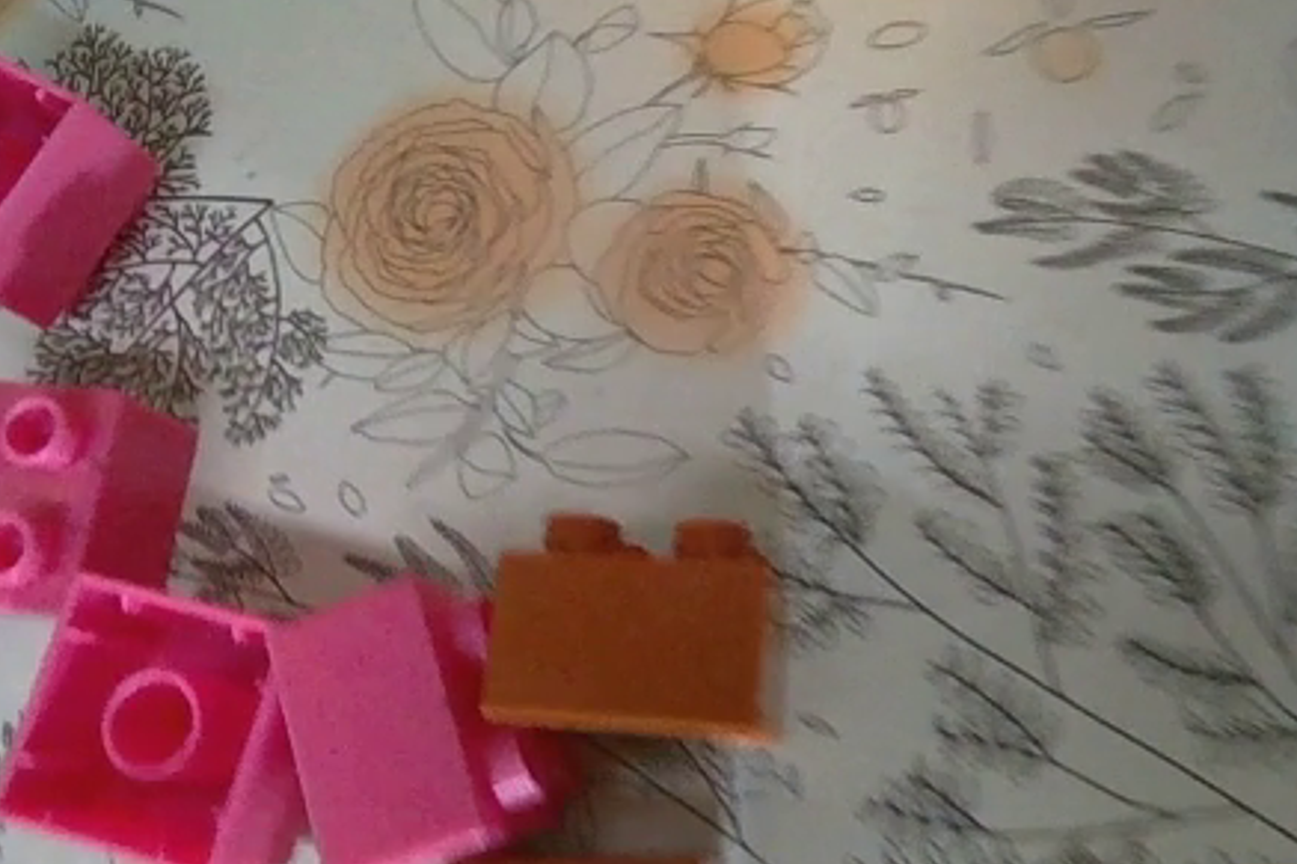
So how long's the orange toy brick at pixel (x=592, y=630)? 3.1 cm
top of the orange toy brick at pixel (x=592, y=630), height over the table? 3.2 cm
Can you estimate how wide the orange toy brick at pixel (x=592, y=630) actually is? 2.1 cm
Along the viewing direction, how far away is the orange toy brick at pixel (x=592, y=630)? 13.0 cm
